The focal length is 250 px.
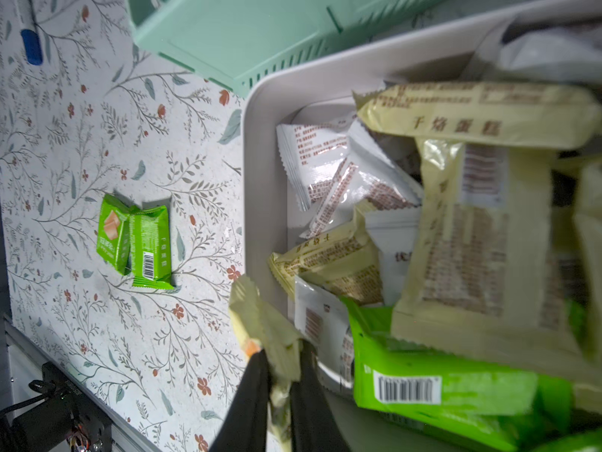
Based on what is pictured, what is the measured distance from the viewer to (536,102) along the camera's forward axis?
0.265 feet

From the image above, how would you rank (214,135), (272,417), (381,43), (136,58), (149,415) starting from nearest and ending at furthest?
(272,417)
(381,43)
(214,135)
(136,58)
(149,415)

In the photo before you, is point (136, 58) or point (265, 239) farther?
point (136, 58)

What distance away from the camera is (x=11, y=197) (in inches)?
16.24

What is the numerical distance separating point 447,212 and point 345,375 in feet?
0.340

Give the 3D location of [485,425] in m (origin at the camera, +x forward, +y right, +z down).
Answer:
(0.121, 0.081, 0.082)

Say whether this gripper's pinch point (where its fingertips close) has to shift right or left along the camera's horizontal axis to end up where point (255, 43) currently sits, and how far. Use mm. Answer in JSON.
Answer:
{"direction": "left", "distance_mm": 19}

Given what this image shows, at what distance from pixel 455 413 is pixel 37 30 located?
1.899 ft

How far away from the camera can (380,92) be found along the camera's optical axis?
0.370 feet

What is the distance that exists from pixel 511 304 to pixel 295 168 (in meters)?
0.120

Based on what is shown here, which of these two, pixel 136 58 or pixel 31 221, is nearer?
pixel 136 58

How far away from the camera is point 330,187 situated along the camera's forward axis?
0.464 feet

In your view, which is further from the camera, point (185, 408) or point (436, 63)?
point (185, 408)

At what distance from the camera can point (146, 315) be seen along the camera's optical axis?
0.279 m

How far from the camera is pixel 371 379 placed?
0.117 metres

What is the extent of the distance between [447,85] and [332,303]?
10.6 cm

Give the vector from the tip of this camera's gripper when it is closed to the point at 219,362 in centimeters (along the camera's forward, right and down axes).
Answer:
(14.3, -7.2, 7.2)

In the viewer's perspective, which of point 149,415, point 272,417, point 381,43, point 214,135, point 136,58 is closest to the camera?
point 272,417

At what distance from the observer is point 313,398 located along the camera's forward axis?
0.233 feet

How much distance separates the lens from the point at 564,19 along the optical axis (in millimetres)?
86

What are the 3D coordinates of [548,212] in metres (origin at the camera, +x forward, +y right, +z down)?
(0.088, 0.079, -0.004)

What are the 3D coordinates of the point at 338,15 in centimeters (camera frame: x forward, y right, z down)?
(13.3, 1.9, -10.4)

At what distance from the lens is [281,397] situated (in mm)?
78

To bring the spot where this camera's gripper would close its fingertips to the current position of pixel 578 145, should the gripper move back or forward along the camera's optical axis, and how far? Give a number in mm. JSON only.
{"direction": "back", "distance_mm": 21}

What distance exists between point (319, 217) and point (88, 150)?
12.71 inches

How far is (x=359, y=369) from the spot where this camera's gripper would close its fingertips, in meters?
0.046

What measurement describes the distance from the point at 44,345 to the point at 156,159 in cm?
43.7
